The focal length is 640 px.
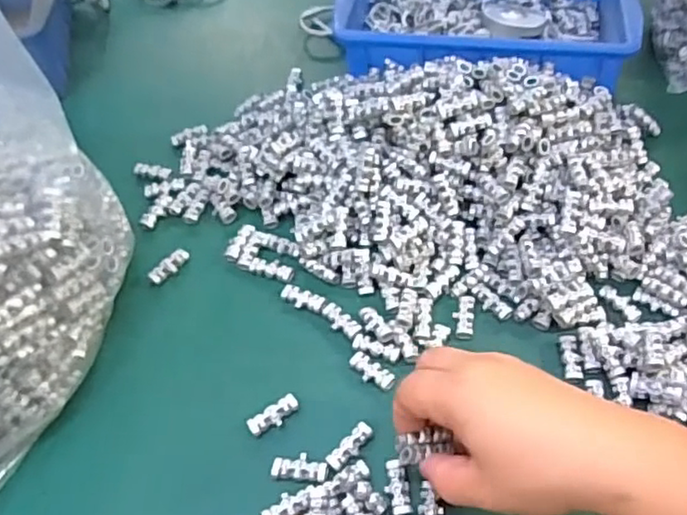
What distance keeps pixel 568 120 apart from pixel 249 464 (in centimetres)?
31.3

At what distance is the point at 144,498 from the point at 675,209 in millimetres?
398

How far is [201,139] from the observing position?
0.54 meters

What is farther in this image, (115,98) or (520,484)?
(115,98)

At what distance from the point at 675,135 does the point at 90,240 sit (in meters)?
0.44

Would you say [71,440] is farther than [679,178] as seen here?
No

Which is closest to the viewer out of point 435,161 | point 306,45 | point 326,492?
point 326,492

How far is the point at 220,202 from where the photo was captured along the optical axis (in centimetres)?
48.7

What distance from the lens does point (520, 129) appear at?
44.1 cm

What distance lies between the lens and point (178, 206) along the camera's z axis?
49.3cm

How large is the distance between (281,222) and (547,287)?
0.645ft

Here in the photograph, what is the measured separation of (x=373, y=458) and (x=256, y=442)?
0.07 m

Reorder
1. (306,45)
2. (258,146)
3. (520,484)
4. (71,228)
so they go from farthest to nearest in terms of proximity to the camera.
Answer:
(306,45) > (258,146) > (71,228) > (520,484)

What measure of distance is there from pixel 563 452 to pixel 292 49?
0.48 m

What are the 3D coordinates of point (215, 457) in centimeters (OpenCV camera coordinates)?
(-7.1, 11.3, 37.2)

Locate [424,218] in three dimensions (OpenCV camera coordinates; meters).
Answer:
(0.057, -0.027, 0.435)

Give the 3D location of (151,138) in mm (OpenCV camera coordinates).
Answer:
(-161, -101, 565)

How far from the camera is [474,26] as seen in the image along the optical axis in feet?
1.83

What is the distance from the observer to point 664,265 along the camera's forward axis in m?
0.40

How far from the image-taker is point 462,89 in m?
0.45

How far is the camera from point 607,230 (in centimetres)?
41.4

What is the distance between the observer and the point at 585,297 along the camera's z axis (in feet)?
1.26
